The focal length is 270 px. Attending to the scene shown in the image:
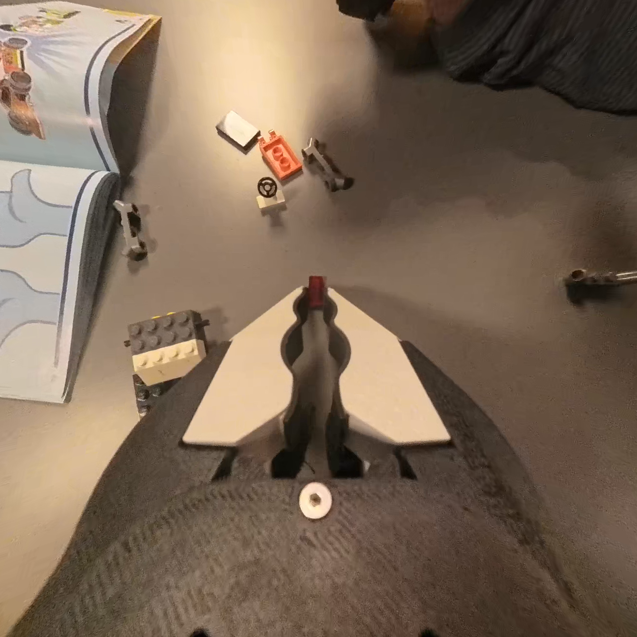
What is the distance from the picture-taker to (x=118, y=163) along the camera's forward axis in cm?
16.8

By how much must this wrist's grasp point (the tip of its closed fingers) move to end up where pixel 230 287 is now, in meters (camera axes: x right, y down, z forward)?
(-0.051, -0.003, 0.003)

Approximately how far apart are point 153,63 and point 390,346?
244 mm

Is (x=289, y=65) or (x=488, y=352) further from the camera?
(x=289, y=65)

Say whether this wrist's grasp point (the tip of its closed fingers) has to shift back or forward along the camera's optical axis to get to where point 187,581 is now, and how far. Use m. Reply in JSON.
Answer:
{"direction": "back", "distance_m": 0.111}

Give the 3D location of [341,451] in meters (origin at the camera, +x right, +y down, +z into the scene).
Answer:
(0.012, 0.070, 0.140)

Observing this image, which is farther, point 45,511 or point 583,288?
point 583,288

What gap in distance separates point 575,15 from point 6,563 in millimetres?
396

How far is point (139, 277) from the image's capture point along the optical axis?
0.510 ft

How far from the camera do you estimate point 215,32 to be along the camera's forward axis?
0.607 feet

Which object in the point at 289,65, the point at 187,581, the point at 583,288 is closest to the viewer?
the point at 187,581

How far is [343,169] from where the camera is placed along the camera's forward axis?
6.62 inches

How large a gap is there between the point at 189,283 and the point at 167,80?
14.3 cm

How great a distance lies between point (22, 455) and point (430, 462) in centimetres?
20.0

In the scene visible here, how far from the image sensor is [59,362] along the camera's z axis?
142mm

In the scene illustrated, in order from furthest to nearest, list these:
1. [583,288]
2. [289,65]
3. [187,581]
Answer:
1. [289,65]
2. [583,288]
3. [187,581]

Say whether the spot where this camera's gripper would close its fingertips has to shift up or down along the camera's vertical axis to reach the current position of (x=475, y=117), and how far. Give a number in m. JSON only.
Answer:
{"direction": "up", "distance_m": 0.116}

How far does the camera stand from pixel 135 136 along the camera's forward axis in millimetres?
171

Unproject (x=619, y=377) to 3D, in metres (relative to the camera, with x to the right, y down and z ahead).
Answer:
(0.165, 0.032, 0.147)

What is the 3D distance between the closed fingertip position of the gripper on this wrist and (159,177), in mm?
124

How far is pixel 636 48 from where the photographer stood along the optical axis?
0.467 feet

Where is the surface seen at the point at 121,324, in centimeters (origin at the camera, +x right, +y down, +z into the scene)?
(-11.1, 0.3, 15.1)

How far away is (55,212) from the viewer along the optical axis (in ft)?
0.471

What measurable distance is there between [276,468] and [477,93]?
0.263m

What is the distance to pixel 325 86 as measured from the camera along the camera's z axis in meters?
0.178

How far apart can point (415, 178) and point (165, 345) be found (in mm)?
174

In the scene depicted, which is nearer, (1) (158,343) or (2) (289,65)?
(1) (158,343)
